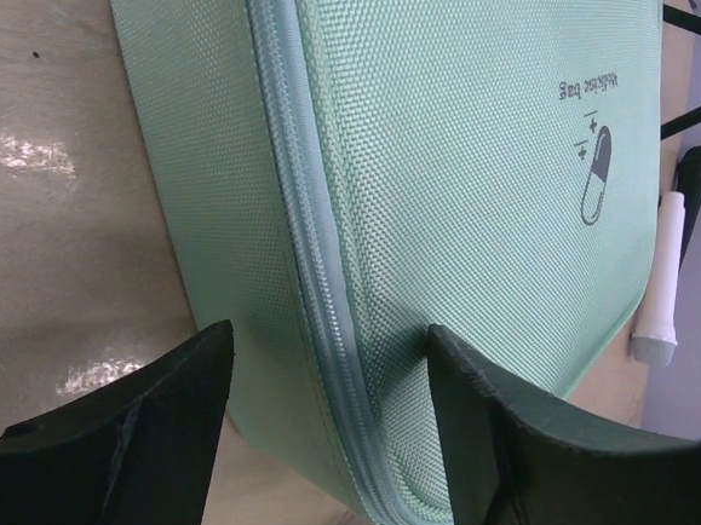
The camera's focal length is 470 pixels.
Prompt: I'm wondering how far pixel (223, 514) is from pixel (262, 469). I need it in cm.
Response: 2.4

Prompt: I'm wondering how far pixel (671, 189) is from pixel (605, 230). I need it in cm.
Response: 58.7

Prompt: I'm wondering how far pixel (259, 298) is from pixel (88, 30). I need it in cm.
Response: 10.4

